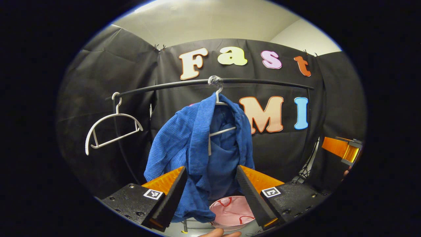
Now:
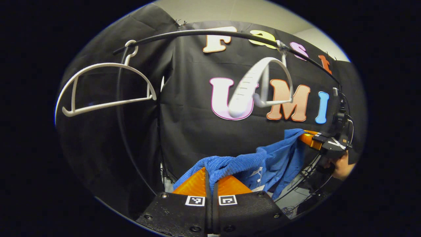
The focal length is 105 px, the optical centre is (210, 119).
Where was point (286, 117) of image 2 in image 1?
[260, 130]
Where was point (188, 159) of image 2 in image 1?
hidden
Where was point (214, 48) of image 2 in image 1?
[189, 75]
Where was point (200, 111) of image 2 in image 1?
hidden
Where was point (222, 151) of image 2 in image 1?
hidden
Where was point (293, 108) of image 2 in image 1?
[267, 121]
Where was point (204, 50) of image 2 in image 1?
[181, 77]
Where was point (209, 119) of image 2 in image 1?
hidden
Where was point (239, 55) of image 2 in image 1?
hidden
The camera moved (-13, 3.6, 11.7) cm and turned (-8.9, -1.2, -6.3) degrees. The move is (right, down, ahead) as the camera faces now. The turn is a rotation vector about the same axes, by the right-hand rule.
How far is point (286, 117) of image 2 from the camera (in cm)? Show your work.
Same point in image 1: (260, 130)
Lens distortion: too large to triangulate
Depth: about 55.2 cm
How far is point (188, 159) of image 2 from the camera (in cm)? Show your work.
Same point in image 1: hidden, so can't triangulate
Depth: about 73.1 cm
